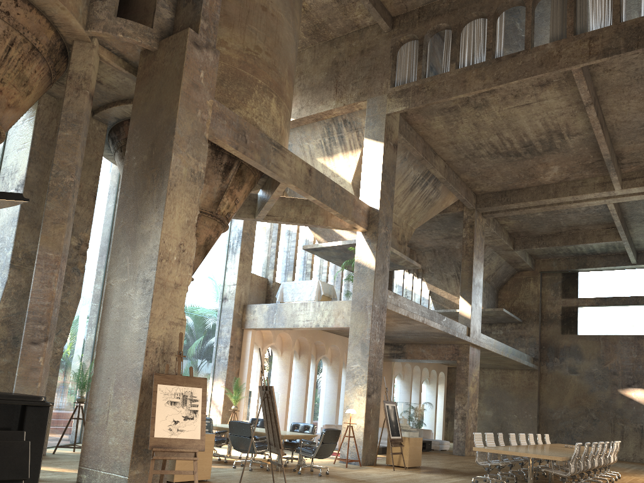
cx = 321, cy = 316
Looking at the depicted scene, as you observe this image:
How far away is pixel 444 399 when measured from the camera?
28010 mm

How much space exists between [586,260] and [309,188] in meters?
19.5

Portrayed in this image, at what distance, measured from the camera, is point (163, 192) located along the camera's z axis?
7.57m

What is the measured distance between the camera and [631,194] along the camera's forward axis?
1794 centimetres

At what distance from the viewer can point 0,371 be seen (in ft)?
30.7

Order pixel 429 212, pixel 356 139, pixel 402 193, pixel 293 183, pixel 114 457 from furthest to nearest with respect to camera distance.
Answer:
pixel 429 212, pixel 402 193, pixel 356 139, pixel 293 183, pixel 114 457

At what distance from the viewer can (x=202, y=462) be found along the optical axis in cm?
847

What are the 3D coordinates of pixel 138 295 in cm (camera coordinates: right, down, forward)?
(-248, -28, 747)

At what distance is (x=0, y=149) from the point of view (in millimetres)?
34198

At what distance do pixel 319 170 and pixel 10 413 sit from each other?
16.5m

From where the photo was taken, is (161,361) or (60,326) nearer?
(161,361)

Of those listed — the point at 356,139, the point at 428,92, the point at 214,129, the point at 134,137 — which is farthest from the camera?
the point at 356,139

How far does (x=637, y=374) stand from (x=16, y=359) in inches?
967

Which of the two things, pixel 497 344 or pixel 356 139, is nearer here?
pixel 356 139

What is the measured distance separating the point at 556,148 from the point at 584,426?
14510mm

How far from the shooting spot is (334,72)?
15.4 metres

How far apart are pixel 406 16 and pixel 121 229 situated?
34.4 feet

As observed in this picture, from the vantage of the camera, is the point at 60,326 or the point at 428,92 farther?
the point at 428,92

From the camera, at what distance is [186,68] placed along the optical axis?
25.8 ft

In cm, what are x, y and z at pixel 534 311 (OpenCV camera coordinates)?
(1051, -23, 2728)

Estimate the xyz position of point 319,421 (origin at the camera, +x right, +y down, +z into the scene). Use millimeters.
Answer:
(-309, 11496, 60256)

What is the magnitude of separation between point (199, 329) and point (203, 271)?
23.1 ft

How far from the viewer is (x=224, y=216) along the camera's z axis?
1139 cm
